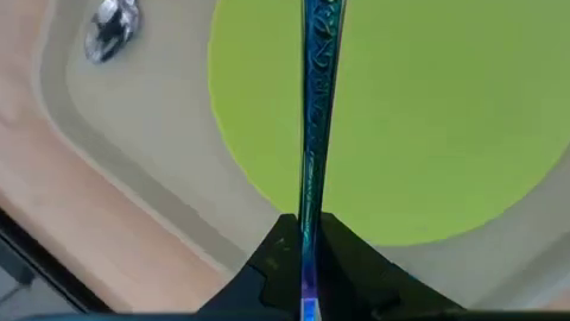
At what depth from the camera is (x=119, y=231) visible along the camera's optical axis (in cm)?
42.0

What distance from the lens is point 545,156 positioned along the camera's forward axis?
23.8 centimetres

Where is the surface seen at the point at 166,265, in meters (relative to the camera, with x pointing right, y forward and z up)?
(-0.127, 0.409, -0.113)

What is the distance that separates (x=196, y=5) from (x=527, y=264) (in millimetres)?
310

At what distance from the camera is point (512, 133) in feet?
0.780

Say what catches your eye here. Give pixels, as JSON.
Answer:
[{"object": "fork", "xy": [318, 88]}]

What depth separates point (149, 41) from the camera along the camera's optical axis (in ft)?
1.080

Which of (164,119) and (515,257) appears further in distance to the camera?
(164,119)

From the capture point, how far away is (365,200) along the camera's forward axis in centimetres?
28.4

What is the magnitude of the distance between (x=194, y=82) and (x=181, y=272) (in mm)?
203

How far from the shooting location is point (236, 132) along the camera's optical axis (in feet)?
1.034

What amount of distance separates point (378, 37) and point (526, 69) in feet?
0.297

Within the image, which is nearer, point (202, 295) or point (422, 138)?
point (422, 138)

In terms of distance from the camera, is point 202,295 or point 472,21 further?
point 202,295

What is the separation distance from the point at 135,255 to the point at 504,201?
36.0 cm

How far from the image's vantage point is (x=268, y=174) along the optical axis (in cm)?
31.2

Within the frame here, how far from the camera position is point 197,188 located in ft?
1.192

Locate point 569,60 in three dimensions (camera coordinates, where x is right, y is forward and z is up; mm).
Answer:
(158, 215, 56)
